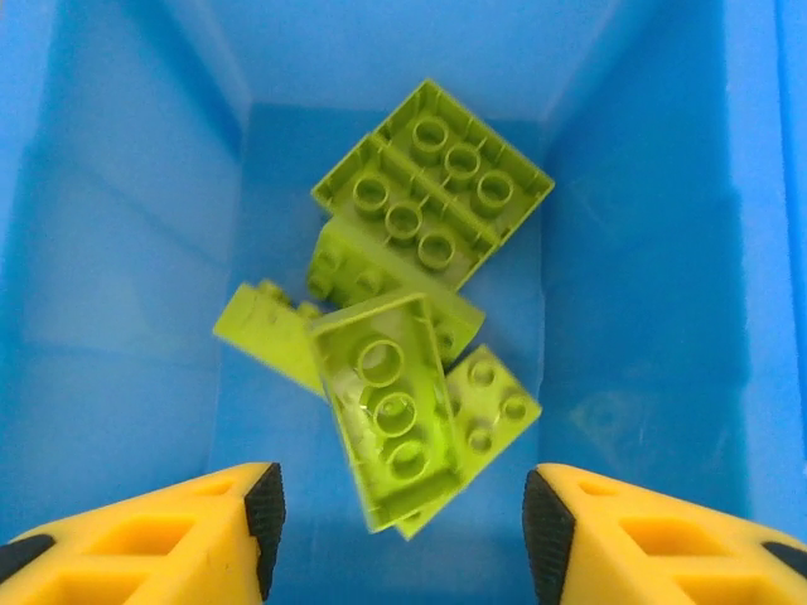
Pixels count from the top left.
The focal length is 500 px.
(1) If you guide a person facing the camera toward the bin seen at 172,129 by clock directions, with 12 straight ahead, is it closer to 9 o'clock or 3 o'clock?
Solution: 3 o'clock
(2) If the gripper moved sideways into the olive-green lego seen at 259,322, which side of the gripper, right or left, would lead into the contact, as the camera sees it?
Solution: Left
